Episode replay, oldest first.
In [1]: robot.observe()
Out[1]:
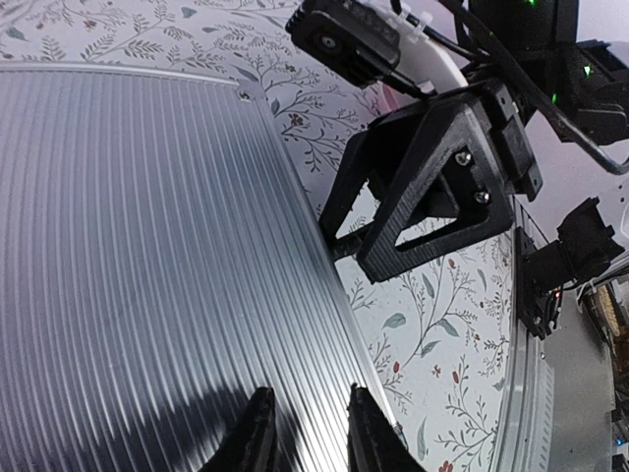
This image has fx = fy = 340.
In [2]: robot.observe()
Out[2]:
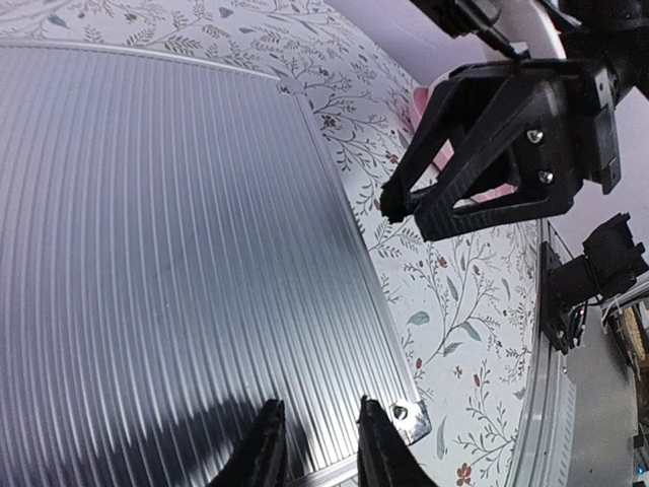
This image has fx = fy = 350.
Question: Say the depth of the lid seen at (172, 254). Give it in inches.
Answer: 4.1

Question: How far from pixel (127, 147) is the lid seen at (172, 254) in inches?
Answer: 1.8

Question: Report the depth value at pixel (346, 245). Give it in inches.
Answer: 5.9

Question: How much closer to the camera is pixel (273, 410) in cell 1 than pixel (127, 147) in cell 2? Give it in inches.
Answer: 0.9

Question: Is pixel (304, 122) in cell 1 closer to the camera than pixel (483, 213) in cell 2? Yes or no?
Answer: No

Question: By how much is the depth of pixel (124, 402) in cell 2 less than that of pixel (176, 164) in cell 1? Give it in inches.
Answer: 1.9

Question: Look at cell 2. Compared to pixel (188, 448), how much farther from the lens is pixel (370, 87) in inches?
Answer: 12.7

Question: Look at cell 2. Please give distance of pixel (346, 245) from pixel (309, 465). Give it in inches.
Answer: 3.5

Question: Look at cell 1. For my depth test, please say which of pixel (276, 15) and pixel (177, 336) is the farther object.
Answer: pixel (276, 15)

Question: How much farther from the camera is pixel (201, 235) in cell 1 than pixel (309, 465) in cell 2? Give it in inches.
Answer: 0.9

